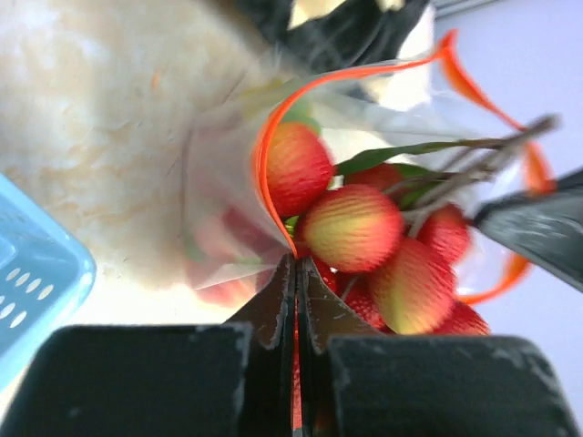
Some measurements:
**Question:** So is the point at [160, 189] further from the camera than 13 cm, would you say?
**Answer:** Yep.

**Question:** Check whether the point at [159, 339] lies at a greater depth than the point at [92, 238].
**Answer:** Nope.

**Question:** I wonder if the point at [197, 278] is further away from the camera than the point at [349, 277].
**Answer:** Yep.

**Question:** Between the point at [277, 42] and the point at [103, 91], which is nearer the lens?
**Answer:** point at [103, 91]

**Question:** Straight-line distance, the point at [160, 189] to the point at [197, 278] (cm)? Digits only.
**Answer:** 8.1

